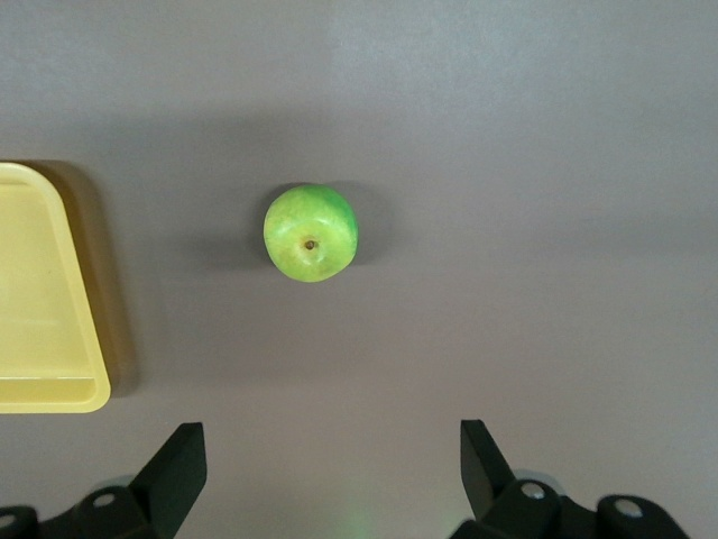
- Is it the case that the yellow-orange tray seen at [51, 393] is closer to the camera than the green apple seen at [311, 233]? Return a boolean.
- false
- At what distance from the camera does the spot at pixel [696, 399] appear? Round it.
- 20 inches.
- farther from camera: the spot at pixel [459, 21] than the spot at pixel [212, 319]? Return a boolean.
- false
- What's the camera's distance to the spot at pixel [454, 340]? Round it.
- The spot at pixel [454, 340] sits about 18 inches away.
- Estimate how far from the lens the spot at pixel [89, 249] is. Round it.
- The camera is 17 inches from the spot at pixel [89, 249].
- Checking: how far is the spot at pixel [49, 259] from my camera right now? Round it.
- It's about 17 inches away.
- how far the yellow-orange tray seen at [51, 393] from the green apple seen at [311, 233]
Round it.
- About 14 inches apart.
